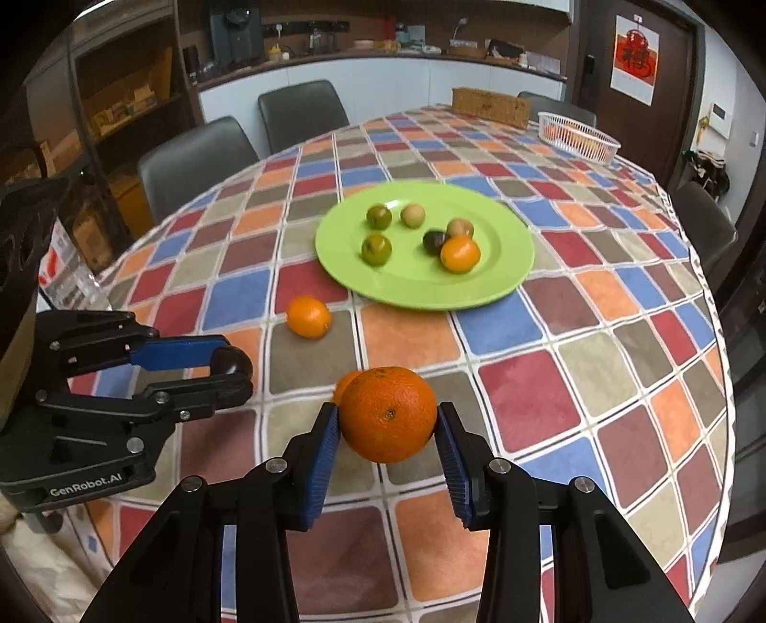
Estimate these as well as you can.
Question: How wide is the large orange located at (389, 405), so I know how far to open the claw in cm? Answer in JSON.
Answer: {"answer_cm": 3.9}

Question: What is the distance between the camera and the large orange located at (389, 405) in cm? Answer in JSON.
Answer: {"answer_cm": 10.8}

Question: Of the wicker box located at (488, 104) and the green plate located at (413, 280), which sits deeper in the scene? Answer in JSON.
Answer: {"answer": "wicker box"}

